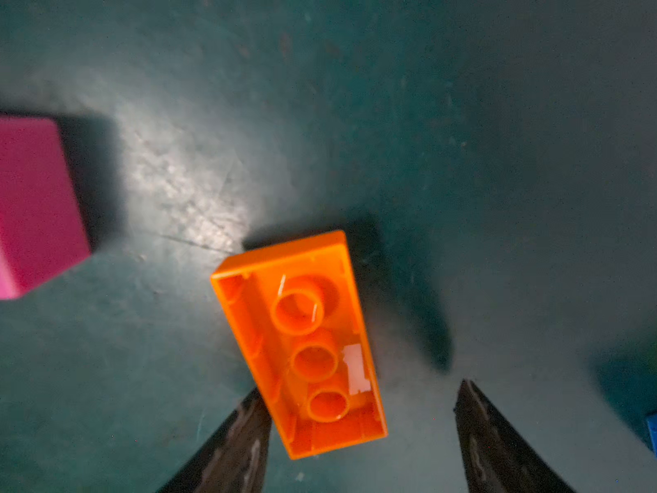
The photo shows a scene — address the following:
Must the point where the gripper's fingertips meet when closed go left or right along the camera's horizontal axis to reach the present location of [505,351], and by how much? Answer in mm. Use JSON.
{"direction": "right", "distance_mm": 54}

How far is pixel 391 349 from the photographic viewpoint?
0.316 ft

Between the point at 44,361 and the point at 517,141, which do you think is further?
the point at 44,361

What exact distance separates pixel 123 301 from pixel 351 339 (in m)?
0.068

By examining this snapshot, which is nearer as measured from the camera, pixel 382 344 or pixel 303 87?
pixel 303 87

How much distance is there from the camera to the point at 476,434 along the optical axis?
82 mm

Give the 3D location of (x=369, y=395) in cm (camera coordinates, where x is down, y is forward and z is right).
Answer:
(4.6, 9.2, 1.4)

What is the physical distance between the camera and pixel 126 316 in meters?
0.091

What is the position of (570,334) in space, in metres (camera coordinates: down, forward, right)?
(0.031, 0.095, 0.091)

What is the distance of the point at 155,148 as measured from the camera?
0.240 feet

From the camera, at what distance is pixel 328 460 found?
117mm

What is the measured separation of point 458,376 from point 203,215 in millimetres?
101

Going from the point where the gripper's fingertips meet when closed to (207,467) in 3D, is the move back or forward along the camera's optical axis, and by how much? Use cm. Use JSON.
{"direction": "back", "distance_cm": 2.4}

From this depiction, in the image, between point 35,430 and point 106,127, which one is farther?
point 35,430

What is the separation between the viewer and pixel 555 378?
10.3cm

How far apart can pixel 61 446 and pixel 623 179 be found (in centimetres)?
20.4

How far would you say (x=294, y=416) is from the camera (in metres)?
0.096

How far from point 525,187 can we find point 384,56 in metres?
0.053

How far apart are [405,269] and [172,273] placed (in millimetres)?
69

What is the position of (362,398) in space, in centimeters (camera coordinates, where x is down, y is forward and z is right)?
(4.8, 9.3, 1.2)

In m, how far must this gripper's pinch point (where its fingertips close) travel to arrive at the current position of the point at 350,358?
0.020

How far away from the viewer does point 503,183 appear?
0.075 metres

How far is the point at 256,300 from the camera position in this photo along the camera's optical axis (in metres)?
0.081

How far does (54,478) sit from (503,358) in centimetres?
17.1

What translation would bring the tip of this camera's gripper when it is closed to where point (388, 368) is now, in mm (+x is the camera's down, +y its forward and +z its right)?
(-7, 4, 10)
